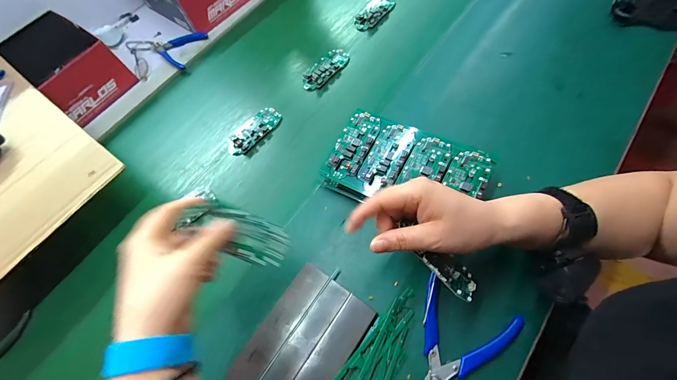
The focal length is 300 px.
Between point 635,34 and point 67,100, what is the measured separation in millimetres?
920

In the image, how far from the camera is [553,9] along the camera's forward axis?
19.86 inches

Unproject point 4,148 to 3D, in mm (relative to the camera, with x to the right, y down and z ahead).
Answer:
(-460, -58, 420)

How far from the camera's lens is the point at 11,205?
0.40 meters

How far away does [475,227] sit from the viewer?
0.26 metres

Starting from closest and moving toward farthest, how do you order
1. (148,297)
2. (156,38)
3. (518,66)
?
1. (148,297)
2. (518,66)
3. (156,38)

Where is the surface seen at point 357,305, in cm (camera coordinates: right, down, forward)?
(2.1, 13.0, 34.2)

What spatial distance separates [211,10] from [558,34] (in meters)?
0.63

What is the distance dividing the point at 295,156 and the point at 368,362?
30.2 cm

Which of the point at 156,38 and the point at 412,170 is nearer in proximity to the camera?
the point at 412,170

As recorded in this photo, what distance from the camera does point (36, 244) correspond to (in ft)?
1.27

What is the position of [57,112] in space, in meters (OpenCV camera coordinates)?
(-0.410, -0.114, 0.444)

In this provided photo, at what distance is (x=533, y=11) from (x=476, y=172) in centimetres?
36.2

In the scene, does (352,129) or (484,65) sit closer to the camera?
(352,129)

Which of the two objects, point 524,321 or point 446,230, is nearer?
point 446,230

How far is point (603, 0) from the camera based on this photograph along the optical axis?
48.8cm

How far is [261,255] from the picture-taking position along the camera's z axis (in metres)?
0.31

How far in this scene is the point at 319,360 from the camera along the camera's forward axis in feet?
1.06

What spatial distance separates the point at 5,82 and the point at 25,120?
0.410 feet

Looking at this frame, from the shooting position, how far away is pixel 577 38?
1.548ft

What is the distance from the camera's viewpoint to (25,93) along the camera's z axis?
465mm

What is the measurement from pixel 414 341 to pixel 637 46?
54.8cm

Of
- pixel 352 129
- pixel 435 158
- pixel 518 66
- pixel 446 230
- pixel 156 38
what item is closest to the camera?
pixel 446 230
